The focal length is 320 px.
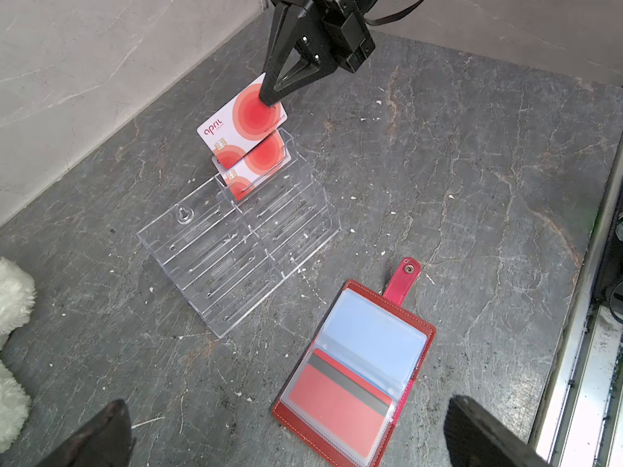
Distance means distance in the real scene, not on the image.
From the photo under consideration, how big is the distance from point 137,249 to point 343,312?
0.291 m

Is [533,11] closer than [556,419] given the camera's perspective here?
No

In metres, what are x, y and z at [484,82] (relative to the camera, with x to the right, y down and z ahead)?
(0.281, -0.231, 0.549)

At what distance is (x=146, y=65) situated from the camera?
59.8 cm

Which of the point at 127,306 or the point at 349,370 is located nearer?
the point at 349,370

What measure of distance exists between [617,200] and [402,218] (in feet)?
0.829

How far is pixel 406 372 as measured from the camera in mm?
319

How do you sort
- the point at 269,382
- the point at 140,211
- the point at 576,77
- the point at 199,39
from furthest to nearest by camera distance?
the point at 199,39, the point at 576,77, the point at 140,211, the point at 269,382

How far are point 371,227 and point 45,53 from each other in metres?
0.542

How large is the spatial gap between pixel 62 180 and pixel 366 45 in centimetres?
51.9

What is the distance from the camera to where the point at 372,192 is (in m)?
0.448

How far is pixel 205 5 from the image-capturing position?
0.656 meters

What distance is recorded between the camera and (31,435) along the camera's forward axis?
315mm

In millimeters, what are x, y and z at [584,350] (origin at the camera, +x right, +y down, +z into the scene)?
(264, 107, 330)

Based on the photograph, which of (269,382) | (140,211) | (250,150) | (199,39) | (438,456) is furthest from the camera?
(199,39)

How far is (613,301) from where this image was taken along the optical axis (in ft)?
1.120

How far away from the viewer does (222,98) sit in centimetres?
58.8

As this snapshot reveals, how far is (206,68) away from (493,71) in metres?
0.528

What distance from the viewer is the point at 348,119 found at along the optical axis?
0.528m

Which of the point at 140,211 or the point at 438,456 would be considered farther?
the point at 140,211

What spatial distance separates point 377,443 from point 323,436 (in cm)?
4.8

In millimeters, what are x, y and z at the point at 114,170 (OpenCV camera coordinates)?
(-330, -98, 513)

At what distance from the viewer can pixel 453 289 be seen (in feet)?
1.214
